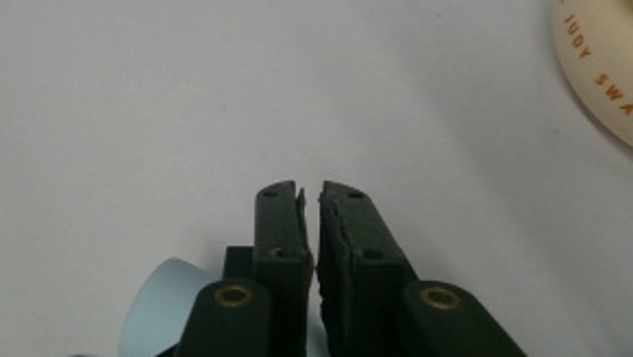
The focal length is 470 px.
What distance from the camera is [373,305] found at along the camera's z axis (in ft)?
0.24

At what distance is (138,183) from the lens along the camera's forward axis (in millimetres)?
150

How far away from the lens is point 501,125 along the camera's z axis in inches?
6.05

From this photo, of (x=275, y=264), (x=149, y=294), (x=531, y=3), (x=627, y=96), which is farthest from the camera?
(x=531, y=3)

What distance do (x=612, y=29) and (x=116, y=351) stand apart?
0.16 metres

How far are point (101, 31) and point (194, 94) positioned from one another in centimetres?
5.0

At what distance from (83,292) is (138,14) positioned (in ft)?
0.35

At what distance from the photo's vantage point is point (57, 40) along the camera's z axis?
0.567ft

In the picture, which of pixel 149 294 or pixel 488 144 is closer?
pixel 149 294

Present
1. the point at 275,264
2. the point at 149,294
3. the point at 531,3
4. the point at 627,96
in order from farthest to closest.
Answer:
1. the point at 531,3
2. the point at 627,96
3. the point at 149,294
4. the point at 275,264

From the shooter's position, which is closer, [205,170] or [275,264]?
[275,264]

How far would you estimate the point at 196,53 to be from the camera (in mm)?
168

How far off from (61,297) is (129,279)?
0.02 metres

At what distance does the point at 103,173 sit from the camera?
0.15 metres

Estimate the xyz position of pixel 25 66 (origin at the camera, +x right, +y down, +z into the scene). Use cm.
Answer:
(-11.1, -4.3, 16.9)

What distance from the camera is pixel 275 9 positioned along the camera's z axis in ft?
0.57

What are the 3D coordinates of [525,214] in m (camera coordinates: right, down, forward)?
(0.059, 0.010, 0.143)

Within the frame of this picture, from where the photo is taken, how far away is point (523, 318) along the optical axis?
0.434 feet

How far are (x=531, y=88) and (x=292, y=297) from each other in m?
0.12

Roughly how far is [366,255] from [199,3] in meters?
0.14

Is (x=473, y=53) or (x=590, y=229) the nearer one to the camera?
(x=590, y=229)

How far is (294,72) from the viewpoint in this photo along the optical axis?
16.3cm

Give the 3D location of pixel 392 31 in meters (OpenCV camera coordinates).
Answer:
(0.026, -0.051, 0.168)
